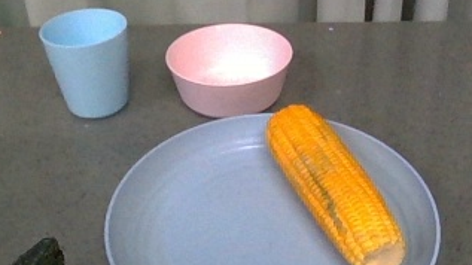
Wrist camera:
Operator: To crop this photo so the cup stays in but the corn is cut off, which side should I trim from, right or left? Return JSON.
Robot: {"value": "right"}
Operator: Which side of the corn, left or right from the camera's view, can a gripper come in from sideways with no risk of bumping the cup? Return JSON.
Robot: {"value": "right"}
